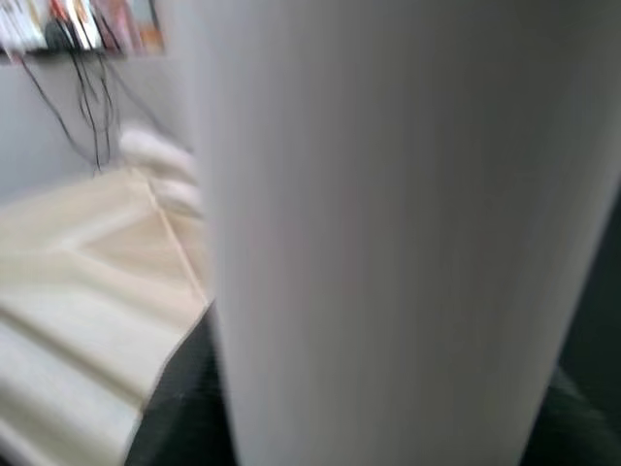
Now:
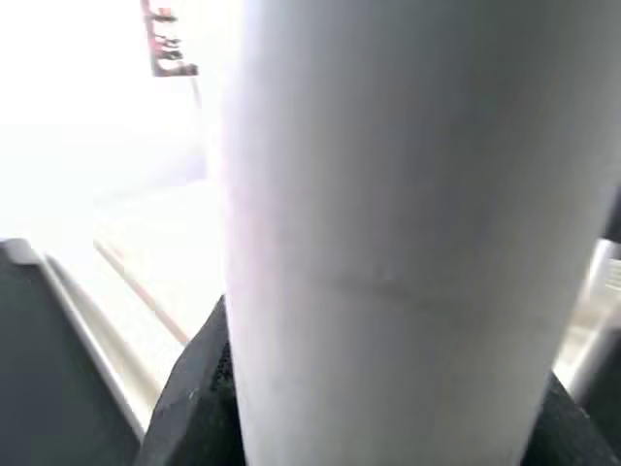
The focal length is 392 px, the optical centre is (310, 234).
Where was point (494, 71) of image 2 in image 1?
out of view
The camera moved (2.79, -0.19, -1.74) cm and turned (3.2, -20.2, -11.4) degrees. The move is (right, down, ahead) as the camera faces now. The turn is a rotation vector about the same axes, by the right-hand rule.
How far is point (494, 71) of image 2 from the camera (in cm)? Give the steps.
In image 1: out of view, so can't triangulate
Depth ≈ 4.1 cm
